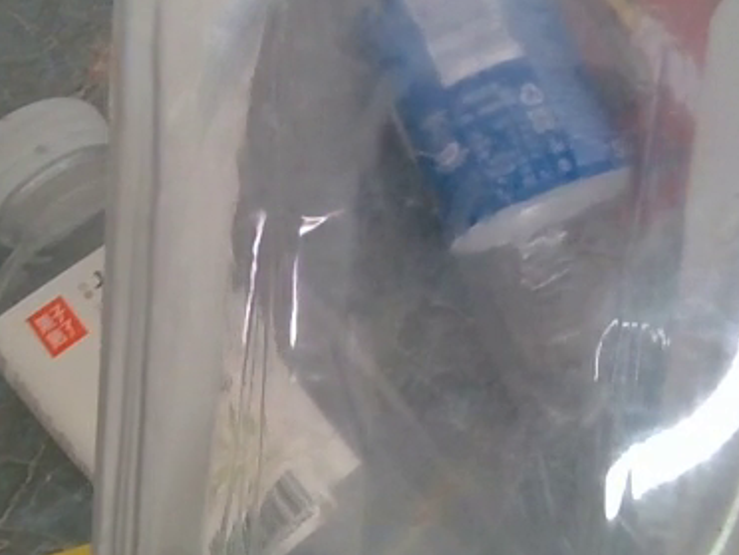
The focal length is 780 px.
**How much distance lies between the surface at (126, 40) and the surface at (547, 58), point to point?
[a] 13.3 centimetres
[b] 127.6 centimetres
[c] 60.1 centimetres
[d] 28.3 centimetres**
[a]

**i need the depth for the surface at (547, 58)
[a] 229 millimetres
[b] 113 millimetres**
[a]

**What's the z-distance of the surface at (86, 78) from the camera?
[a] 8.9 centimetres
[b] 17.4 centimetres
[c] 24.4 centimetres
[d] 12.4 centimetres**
[c]

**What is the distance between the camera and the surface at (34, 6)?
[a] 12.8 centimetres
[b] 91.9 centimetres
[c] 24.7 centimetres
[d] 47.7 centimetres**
[c]

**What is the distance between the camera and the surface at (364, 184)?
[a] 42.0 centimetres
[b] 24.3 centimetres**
[b]

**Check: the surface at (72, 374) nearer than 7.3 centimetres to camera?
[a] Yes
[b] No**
[b]

